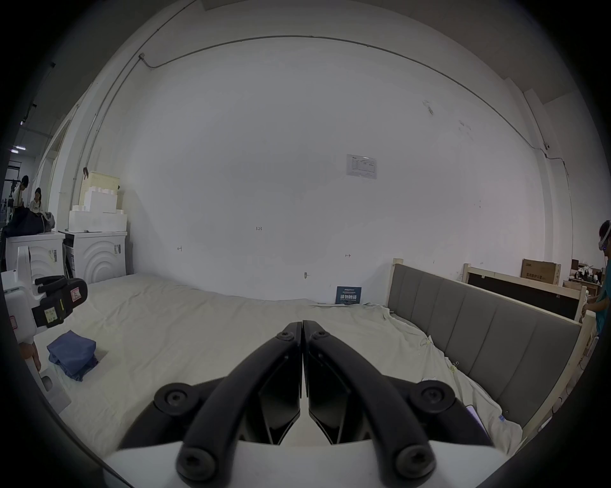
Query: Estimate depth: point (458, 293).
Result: Roughly 50.2 cm from the viewpoint.
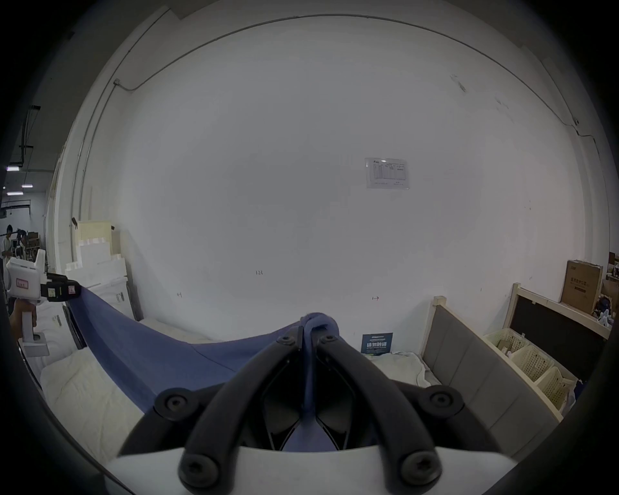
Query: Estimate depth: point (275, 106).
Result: Roughly 84.3 cm from the viewpoint.
